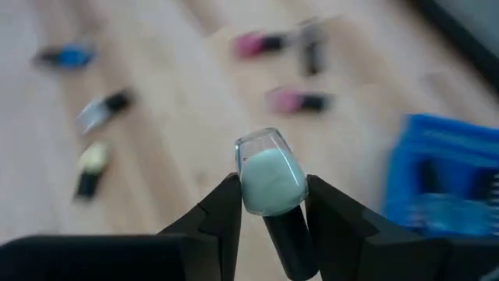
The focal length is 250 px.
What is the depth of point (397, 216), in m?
0.208
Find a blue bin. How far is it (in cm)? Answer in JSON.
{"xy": [444, 179], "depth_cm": 22.9}
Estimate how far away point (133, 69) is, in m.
0.305
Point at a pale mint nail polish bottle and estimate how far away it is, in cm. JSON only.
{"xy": [269, 181], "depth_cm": 9.2}
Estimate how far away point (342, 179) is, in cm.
24.7
